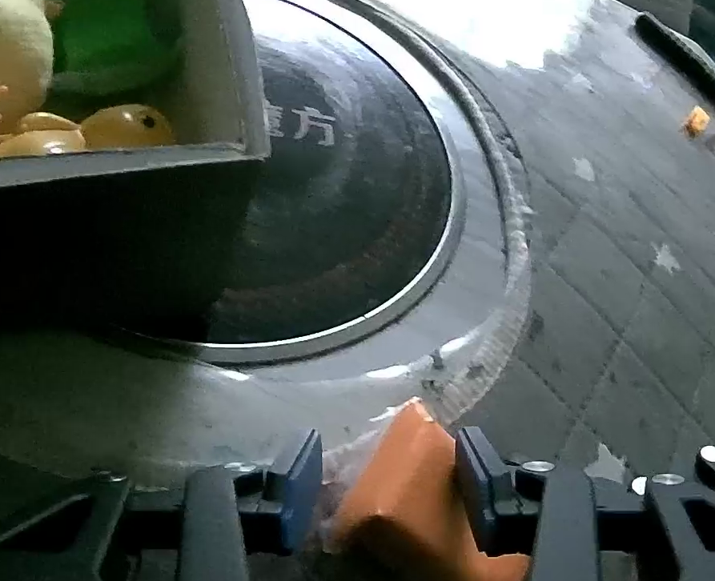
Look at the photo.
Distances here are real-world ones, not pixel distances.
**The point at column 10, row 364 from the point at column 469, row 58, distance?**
308 millimeters

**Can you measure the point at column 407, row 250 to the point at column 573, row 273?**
87 millimeters

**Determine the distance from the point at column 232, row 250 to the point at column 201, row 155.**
39 millimeters

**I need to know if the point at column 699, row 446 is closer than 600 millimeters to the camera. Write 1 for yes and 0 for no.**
1

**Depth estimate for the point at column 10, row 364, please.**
154 millimeters

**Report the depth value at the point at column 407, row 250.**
242 millimeters

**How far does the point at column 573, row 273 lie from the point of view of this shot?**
270 millimeters

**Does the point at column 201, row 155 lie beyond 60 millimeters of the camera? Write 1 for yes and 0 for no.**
1

